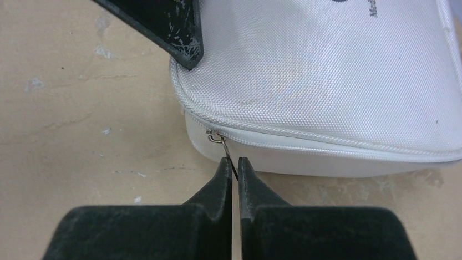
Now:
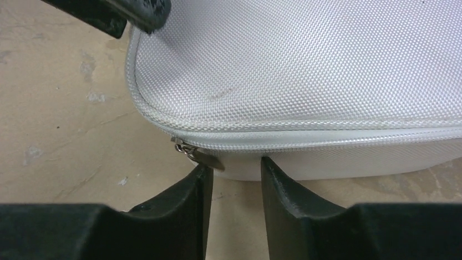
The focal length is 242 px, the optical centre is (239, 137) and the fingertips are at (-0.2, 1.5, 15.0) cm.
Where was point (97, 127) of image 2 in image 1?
[97, 79]
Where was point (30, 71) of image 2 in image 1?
[47, 8]
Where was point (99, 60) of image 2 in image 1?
[114, 19]
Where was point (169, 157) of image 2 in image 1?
[151, 124]
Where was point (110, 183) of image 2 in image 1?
[95, 129]
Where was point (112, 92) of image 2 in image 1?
[118, 53]
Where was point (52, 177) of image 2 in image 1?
[47, 109]
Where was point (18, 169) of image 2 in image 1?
[19, 93]
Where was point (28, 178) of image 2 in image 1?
[26, 103]
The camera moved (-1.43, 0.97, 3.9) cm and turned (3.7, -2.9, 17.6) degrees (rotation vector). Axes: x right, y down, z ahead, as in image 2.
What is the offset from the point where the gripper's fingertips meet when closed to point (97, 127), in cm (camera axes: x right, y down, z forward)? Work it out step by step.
Same point in image 1: (97, 79)
Lens distortion: small
With the camera's turn undone = (97, 79) rotated by (-3.7, 2.9, -17.6) degrees = (106, 138)
Shift in y = 138 - 127 = 11 px
Pixels from centre = 138 - 137 = 1 px
Depth = (focal length * move down - pixels from centre * move ahead) / shift = (242 * 0.97 - 1 * 3.9) / 11 = (234.74 - 3.9) / 11 = 230.84 / 11 = 21.0 cm
Right of the camera ~ -12.5 cm
Down from the camera ~ -0.8 cm
From the fingertips = (right, down, depth) - fingertips = (-12.5, -0.8, 21.0) - (-0.2, 1.5, 15.0) = (-12.3, -2.3, 6.0) cm
Between the fingers? no
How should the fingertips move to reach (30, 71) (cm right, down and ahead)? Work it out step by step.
Same point in image 1: (47, 8)
Lens distortion: small
With the camera's turn undone = (47, 8) rotated by (-3.7, 2.9, -17.6) degrees = (45, 89)
Shift in y = 89 - 71 = 18 px
Pixels from centre = 89 - 137 = -48 px
Depth = (focal length * move down - pixels from centre * move ahead) / shift = (242 * 0.97 - (-48) * 3.9) / 18 = (234.74 - (-187.2)) / 18 = 421.94 / 18 = 23.4 cm
Right of the camera ~ -20.6 cm
Down from the camera ~ -6.4 cm
From the fingertips = (right, down, depth) - fingertips = (-20.6, -6.4, 23.4) - (-0.2, 1.5, 15.0) = (-20.4, -7.9, 8.4) cm
Between the fingers? no
